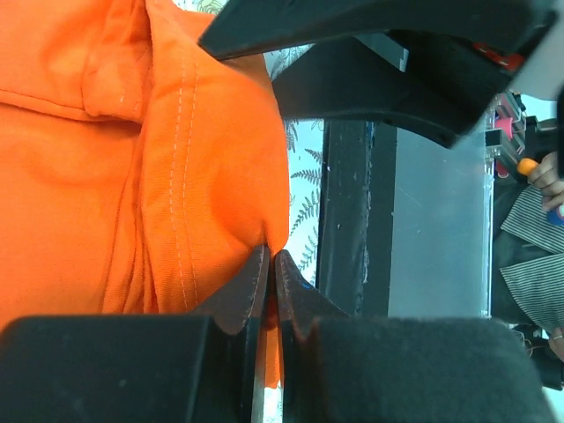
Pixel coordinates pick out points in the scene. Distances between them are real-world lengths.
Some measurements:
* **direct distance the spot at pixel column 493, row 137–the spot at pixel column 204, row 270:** 71.7 centimetres
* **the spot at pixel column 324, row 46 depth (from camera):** 19.3 centimetres
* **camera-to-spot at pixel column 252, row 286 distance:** 10.2 centimetres
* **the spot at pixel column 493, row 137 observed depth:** 66.7 centimetres
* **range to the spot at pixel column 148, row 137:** 13.8 centimetres
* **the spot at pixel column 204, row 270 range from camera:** 14.0 centimetres
